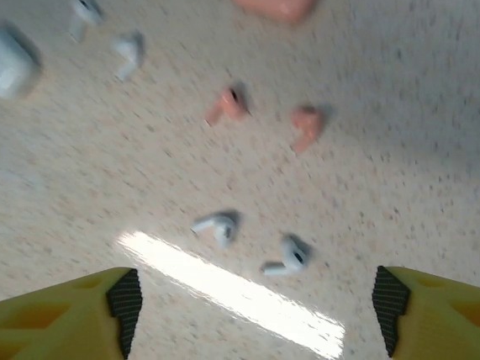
Suppose a robot must pull the white earbud near [128, 45], not push it, so it ends up further off-centre in the image. Which side of the white earbud near [128, 45] should the gripper hold, left or right?
left
Where, right or left, would the white earbud near [128, 45] be in a top-bottom flipped copy of the picture?
left
